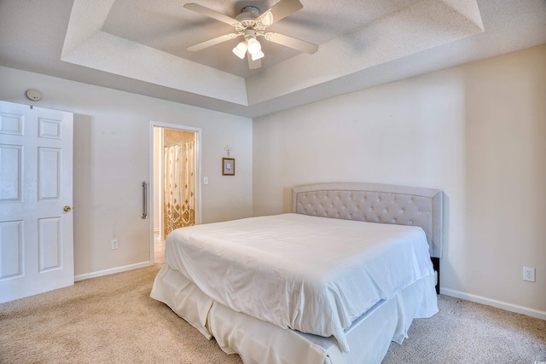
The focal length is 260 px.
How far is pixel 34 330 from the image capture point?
2.00 m

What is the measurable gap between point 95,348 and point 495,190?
350 cm

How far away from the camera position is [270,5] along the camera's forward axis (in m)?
2.15

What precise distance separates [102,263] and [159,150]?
306 centimetres

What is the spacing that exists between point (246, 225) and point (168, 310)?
3.38 ft

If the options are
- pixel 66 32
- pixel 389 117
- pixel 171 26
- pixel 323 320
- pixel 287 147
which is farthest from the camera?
pixel 287 147

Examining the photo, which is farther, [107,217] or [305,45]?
[107,217]

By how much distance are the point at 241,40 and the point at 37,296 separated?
11.0 feet

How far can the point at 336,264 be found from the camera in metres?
1.44

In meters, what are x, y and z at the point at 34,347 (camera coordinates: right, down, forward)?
(-1.66, 1.15, 1.80)

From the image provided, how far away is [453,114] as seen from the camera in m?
2.58

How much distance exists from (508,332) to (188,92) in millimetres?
3933

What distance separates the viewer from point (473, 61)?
248 cm

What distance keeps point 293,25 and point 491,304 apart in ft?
10.5

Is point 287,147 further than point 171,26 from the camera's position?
Yes

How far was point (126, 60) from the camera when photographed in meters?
2.78

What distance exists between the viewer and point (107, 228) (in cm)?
322

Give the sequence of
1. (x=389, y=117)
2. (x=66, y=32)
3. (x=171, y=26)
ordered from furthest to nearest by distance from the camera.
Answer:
(x=389, y=117), (x=171, y=26), (x=66, y=32)

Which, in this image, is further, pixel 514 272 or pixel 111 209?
pixel 111 209

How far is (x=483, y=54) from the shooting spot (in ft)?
7.70

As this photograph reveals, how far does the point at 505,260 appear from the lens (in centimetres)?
233

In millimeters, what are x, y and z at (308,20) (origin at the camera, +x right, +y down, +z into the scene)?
(326, -1492, 2369)

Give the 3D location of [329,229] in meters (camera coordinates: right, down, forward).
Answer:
(0.54, 0.46, 2.45)
